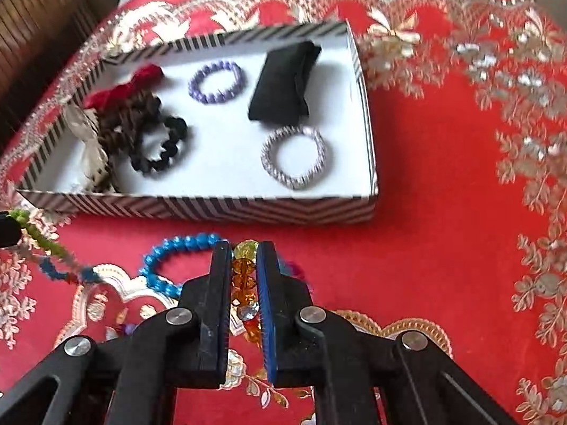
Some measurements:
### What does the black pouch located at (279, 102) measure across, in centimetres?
About 4 cm

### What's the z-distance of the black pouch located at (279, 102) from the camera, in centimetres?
About 28 cm

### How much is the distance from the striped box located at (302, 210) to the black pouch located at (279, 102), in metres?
About 0.11 m

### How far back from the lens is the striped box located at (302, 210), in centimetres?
About 21 cm

